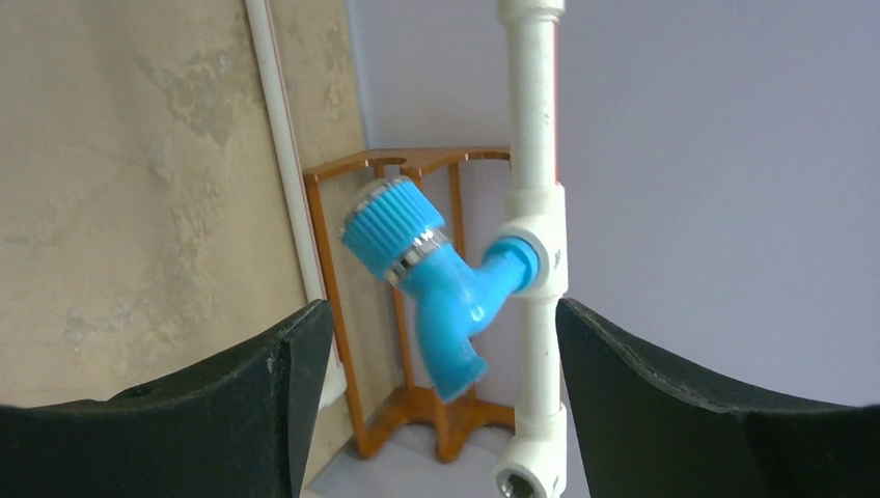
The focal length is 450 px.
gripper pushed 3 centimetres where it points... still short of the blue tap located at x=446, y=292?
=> no
